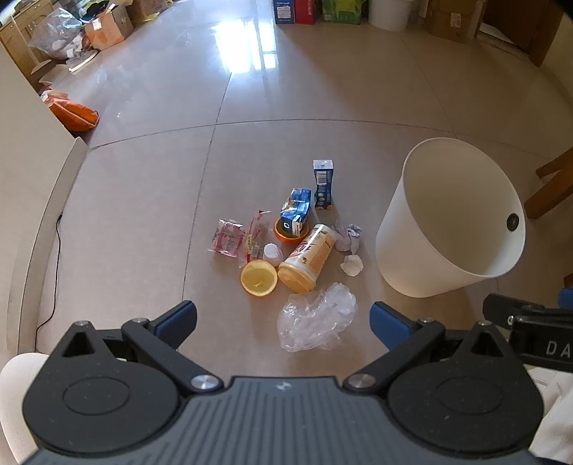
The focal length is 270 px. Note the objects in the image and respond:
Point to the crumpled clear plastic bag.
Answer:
(317,316)

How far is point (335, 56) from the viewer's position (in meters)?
0.91

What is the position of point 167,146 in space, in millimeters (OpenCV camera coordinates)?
(-372, -340, 773)

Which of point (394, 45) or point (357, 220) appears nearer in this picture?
point (357, 220)

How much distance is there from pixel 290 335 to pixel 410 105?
0.86 metres

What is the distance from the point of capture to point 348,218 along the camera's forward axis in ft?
2.12

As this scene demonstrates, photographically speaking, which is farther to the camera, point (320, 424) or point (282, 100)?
point (282, 100)

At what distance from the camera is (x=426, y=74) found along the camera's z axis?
84.9 cm

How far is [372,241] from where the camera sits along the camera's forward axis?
0.62 metres

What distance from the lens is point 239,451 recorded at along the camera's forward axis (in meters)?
0.04

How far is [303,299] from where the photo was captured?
21.50 inches

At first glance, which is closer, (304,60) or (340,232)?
(340,232)

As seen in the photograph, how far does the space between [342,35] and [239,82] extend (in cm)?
65.4

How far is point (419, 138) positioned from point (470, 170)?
389 millimetres

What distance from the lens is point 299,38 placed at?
0.99 m

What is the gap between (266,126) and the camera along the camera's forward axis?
772 mm

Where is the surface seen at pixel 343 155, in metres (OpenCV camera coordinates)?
(0.174, -0.267, 0.712)

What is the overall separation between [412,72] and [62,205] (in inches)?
57.96
